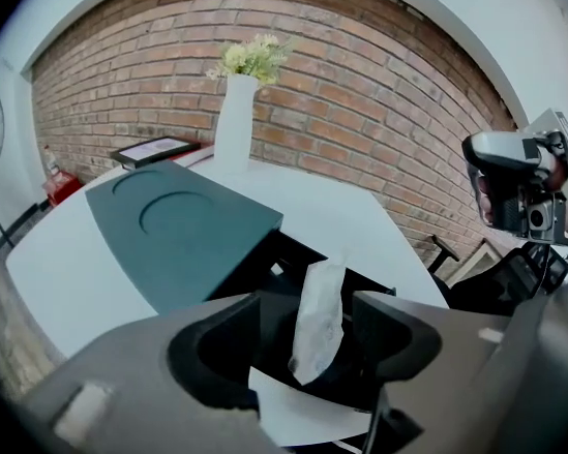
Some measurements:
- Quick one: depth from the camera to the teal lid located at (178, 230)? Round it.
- 14 cm
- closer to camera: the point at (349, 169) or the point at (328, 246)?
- the point at (328, 246)
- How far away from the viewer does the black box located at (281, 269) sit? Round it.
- 21 cm
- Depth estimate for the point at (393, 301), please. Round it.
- 6 cm
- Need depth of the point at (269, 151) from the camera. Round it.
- 51 cm
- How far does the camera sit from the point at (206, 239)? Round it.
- 14 cm
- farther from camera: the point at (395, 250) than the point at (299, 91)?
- nope
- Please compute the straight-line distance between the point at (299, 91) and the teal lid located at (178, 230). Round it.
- 50 cm
